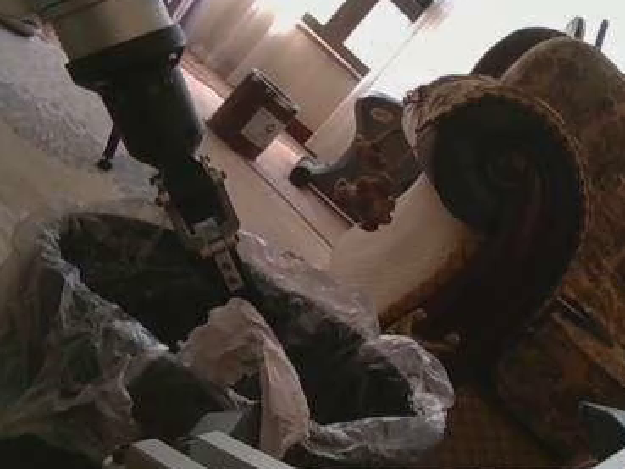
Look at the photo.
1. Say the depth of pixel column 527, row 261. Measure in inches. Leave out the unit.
39
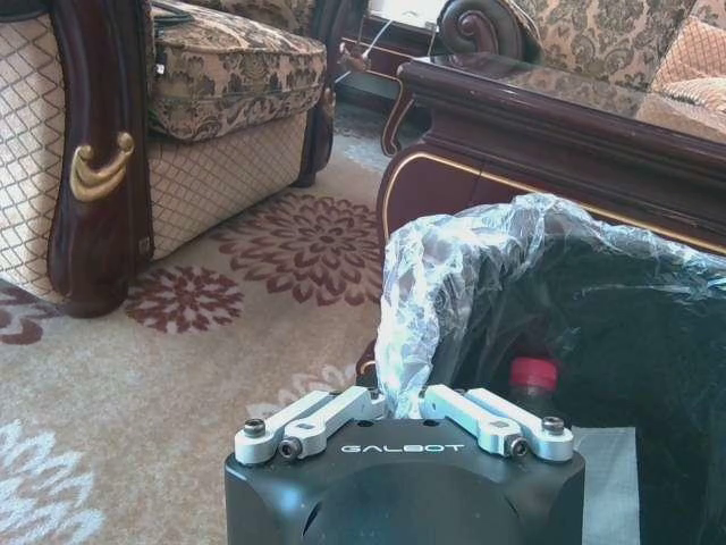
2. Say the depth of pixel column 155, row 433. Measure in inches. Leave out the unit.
24
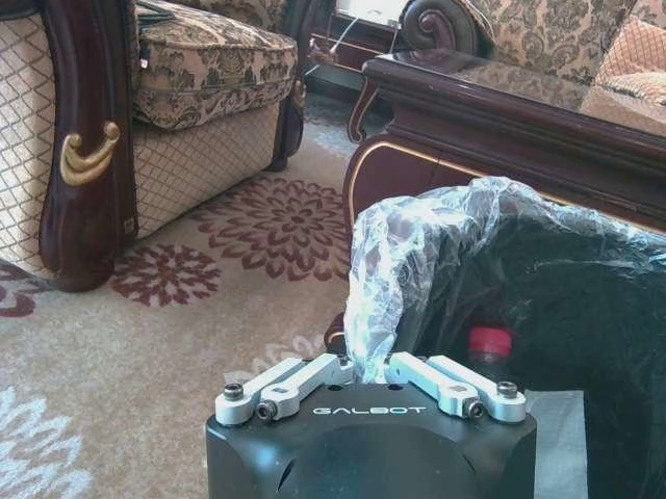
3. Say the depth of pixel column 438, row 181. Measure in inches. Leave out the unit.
22
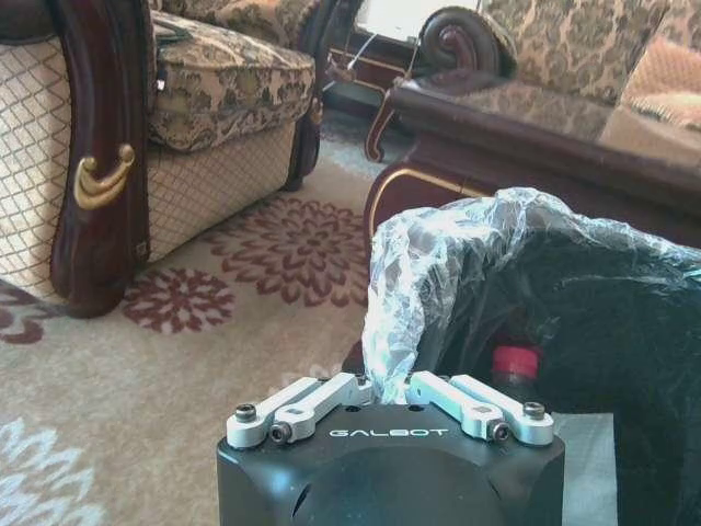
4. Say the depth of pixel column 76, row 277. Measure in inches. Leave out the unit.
27
